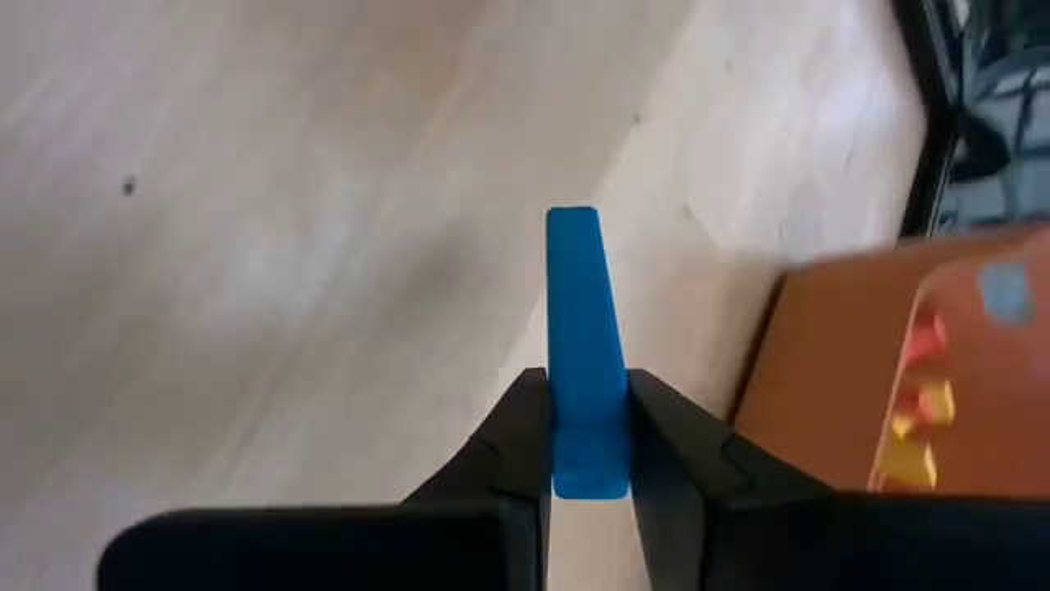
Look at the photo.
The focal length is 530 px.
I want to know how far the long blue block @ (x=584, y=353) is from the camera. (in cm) Roughly 10.4 centimeters.
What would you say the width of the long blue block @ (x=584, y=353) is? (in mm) About 14 millimeters, judging by the image.
